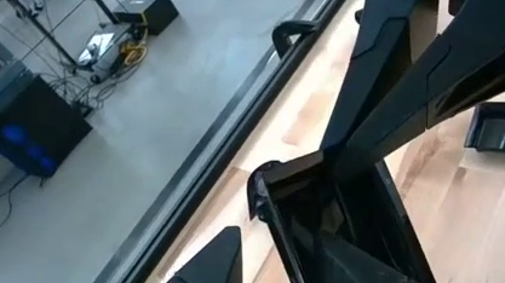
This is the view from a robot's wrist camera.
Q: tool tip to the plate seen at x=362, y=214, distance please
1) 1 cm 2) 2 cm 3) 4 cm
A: 3) 4 cm
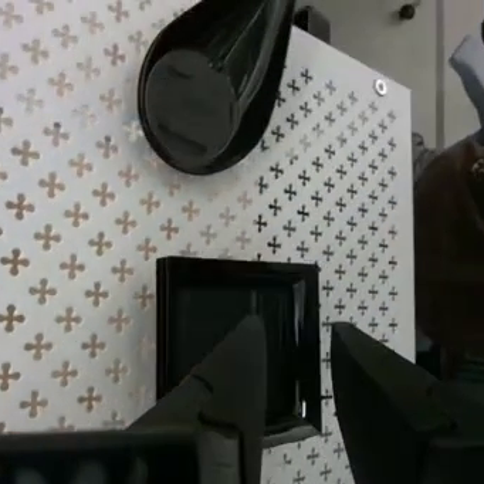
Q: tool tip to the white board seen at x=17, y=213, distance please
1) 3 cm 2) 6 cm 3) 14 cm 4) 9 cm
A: 4) 9 cm
